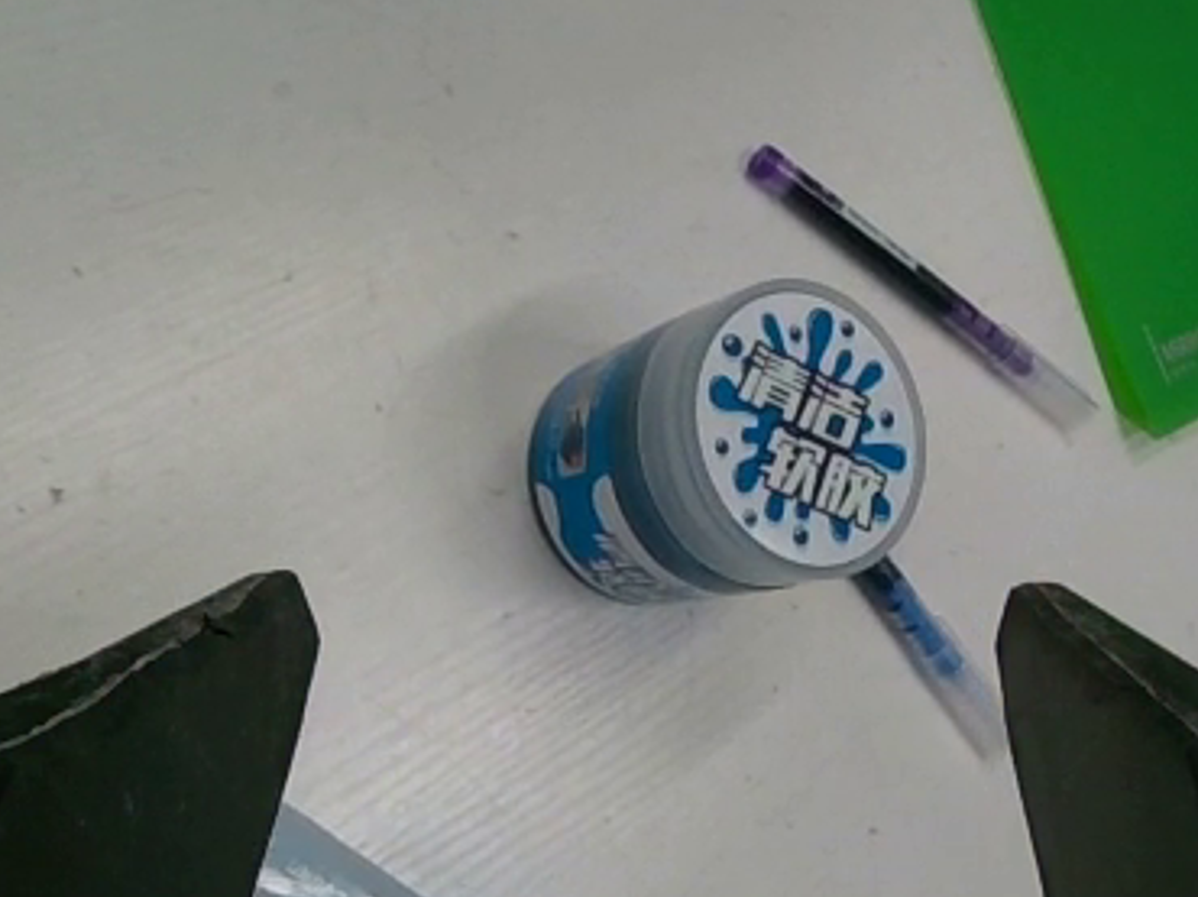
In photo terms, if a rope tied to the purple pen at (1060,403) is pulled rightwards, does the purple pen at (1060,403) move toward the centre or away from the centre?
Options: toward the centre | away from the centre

away from the centre

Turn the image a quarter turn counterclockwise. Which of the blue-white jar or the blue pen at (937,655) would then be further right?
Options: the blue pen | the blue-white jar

the blue pen

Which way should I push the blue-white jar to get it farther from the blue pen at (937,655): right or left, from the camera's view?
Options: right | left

left

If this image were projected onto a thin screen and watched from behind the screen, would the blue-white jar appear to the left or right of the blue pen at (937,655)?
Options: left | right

right

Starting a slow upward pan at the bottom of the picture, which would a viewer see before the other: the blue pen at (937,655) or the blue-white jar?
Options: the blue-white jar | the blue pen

the blue pen

